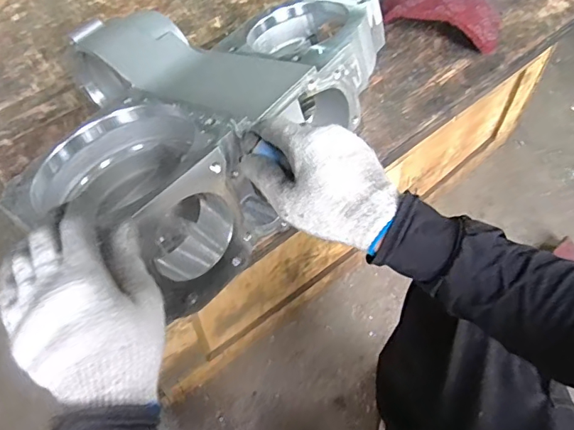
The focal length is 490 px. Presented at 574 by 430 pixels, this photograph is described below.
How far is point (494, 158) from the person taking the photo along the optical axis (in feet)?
4.081

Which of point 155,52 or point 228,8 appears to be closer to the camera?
point 155,52

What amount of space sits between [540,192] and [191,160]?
1.072 m

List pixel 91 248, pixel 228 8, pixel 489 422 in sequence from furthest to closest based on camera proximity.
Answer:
pixel 228 8 > pixel 489 422 > pixel 91 248

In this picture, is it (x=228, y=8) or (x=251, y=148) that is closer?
(x=251, y=148)

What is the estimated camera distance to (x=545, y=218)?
3.850ft

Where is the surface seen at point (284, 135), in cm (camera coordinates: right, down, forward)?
(-0.2, -6.4, 38.9)

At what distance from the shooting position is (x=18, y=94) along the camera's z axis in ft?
2.435

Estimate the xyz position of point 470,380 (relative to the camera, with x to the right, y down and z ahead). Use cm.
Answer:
(20.0, 18.0, 53.5)

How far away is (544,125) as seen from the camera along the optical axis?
1418 millimetres

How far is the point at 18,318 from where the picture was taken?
327 mm

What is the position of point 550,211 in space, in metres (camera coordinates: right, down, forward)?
(0.637, -0.009, 1.182)

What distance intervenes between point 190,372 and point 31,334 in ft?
2.201

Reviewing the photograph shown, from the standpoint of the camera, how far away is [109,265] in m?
0.344

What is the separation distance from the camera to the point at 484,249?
35.0 cm

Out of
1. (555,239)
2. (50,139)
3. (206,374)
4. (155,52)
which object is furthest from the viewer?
(555,239)

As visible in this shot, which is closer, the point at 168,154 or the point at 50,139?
the point at 168,154

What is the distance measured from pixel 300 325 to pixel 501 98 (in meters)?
0.712

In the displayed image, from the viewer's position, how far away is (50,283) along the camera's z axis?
0.315 m

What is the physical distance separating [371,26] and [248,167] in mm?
298

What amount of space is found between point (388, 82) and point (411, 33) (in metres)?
0.134

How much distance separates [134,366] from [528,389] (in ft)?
1.348

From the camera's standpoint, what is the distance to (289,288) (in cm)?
99.2
